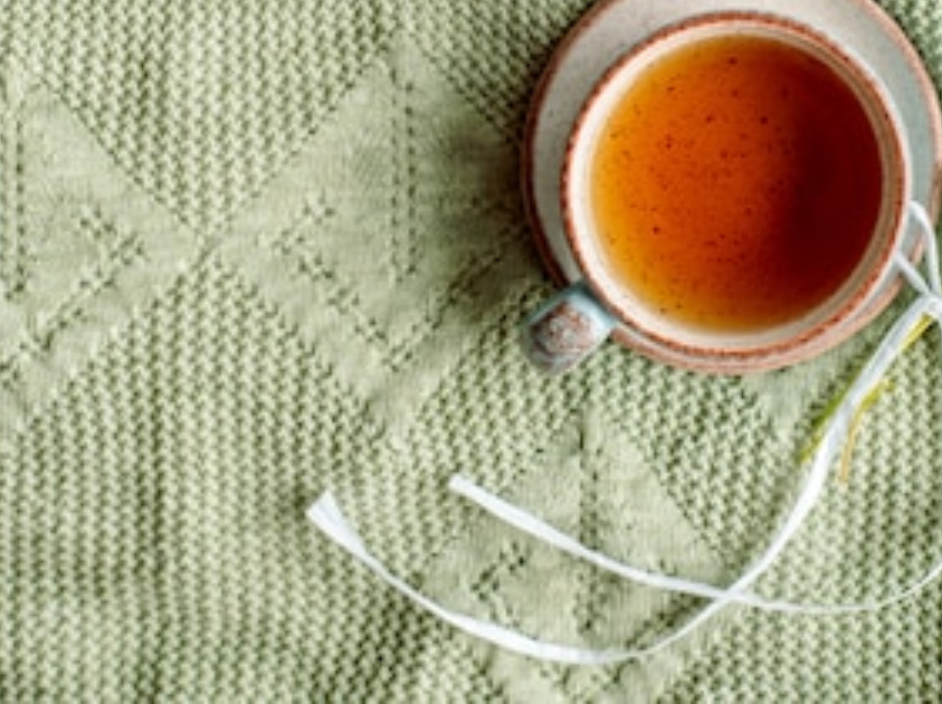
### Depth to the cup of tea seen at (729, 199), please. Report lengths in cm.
approx. 69.2 cm

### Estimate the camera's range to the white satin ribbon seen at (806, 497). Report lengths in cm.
approx. 71.2 cm

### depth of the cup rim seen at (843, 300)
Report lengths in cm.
approx. 68.6 cm

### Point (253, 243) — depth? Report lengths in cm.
approx. 72.4 cm

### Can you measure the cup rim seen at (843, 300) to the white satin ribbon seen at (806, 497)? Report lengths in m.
approx. 0.060 m

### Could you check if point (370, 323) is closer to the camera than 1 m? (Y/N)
Y

